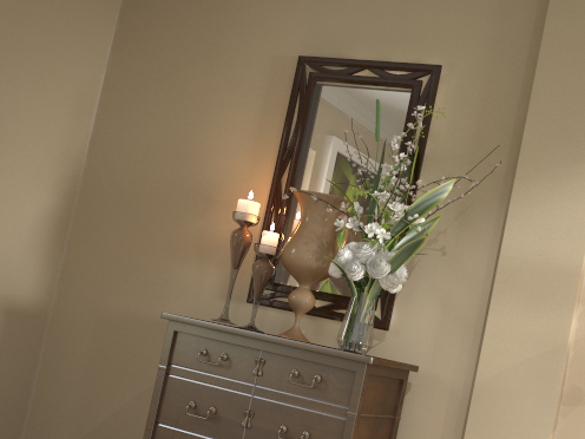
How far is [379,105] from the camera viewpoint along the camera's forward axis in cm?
350

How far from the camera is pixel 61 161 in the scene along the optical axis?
444 cm

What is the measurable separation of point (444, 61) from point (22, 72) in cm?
166

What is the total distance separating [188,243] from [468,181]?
1.19m

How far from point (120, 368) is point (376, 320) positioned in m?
1.16

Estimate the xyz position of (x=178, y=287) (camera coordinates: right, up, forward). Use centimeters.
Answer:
(-46, -28, 423)

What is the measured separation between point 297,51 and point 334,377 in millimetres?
1439

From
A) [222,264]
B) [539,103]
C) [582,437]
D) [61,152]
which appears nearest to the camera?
[582,437]

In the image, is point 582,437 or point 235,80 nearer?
point 582,437

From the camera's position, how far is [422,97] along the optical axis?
3859mm

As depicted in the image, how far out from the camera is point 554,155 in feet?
11.7

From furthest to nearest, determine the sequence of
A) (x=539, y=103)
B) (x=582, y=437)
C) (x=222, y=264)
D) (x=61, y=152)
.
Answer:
(x=61, y=152) → (x=222, y=264) → (x=539, y=103) → (x=582, y=437)

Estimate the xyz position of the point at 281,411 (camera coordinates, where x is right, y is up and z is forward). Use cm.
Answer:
(-4, -63, 342)

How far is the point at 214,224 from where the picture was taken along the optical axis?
13.8ft

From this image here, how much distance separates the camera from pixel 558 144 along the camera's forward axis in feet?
11.7

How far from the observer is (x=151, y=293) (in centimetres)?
428

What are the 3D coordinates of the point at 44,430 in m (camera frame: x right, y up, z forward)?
(-1.05, -0.89, 4.40)

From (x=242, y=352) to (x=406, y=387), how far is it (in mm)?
593

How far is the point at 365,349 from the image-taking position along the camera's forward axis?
3.42 meters

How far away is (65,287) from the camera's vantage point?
14.7 ft

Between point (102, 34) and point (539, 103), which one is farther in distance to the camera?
point (102, 34)

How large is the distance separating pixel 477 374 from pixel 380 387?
0.35 m
